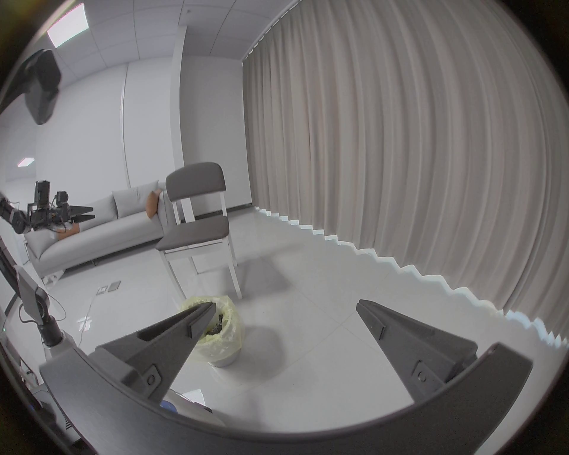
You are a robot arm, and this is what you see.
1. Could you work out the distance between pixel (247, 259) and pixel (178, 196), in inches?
28.8
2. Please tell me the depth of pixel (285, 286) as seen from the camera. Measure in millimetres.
961
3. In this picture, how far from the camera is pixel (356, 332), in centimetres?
60.3
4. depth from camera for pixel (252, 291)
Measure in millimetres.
932
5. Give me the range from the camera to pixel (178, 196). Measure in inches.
34.0
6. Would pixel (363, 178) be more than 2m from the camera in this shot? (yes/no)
no
